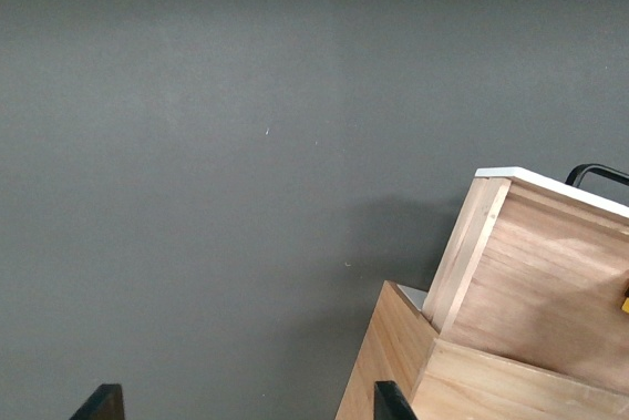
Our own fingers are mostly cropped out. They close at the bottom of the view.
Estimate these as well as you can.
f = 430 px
In the plane perpendicular to the gripper's axis, the tool must move to align with the box at pixel (552,277) by 30 cm to the right and 1 cm up.
Relative to the camera, the box at pixel (552,277) sits at a depth of 46 cm.
